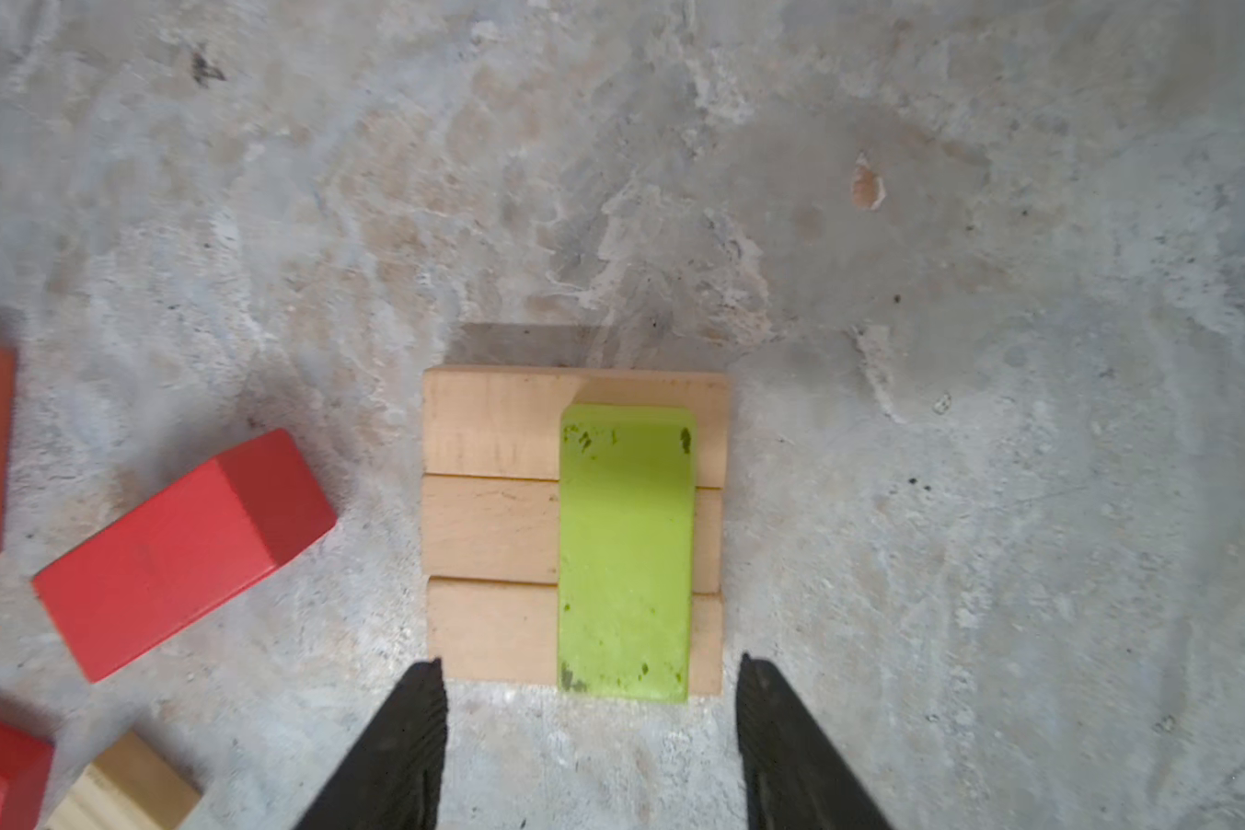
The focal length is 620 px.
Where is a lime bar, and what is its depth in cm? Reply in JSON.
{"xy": [623, 445], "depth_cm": 13.5}
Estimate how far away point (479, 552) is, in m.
0.157
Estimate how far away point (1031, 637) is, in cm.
15.9
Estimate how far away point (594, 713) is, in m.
0.173
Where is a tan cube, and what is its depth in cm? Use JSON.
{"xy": [126, 805], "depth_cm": 17.5}
